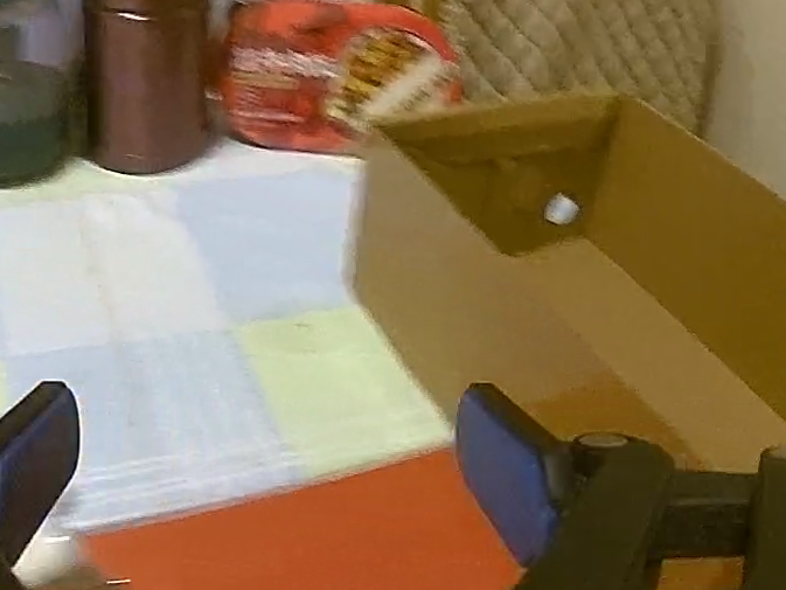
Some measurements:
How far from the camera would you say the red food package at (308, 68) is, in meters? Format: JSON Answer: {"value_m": 0.734}
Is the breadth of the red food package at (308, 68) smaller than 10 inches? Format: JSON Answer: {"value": true}
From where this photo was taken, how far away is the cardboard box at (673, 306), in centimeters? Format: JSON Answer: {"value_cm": 57.9}
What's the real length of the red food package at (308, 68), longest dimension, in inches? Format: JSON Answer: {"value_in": 7.9}
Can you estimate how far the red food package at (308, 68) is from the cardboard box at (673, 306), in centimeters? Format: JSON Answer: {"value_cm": 35.4}
